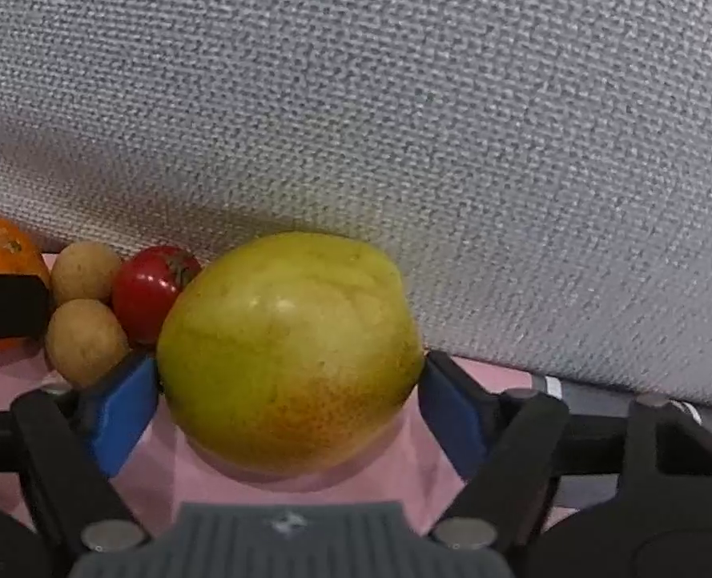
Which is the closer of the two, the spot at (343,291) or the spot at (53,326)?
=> The nearer one is the spot at (343,291).
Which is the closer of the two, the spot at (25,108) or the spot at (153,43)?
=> The nearer one is the spot at (153,43).
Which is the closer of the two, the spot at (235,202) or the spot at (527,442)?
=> The nearer one is the spot at (527,442).
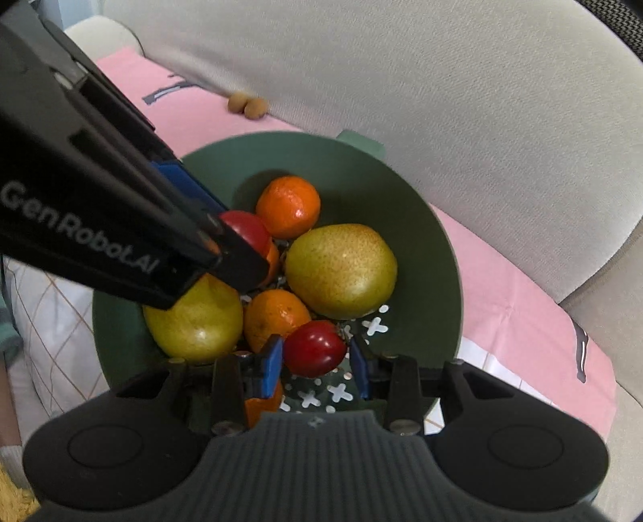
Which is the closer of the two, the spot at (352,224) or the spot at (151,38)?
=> The nearer one is the spot at (352,224).
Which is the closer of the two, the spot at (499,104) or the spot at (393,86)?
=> The nearer one is the spot at (499,104).
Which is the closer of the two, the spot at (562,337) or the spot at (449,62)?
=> The nearer one is the spot at (449,62).
